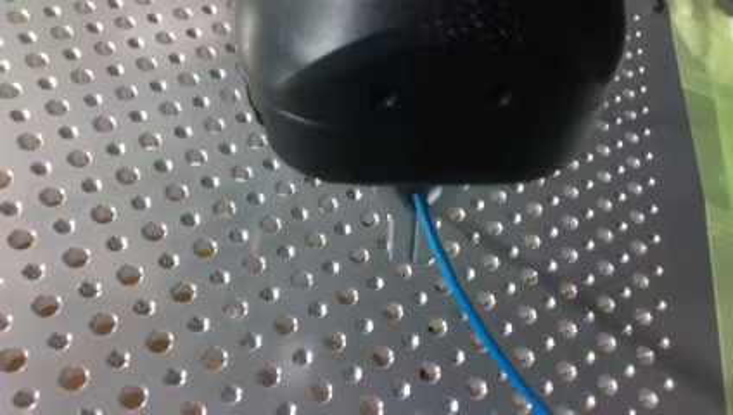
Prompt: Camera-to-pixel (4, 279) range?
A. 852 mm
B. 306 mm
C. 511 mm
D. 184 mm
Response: D

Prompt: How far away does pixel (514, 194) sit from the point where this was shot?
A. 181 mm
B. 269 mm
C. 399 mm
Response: B

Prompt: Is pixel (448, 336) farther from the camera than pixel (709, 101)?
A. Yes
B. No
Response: B

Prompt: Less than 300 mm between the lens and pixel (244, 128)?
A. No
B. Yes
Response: B

